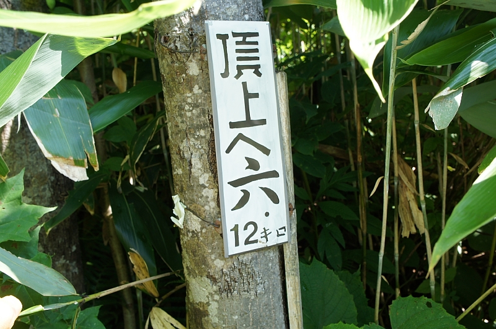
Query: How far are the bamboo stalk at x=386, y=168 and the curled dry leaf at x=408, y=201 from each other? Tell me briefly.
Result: Looks like 20.5 centimetres.
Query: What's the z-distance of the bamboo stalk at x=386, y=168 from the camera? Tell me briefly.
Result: Close to 87.1 centimetres.
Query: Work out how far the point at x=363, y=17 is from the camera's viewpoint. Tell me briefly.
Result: Close to 57.8 centimetres.
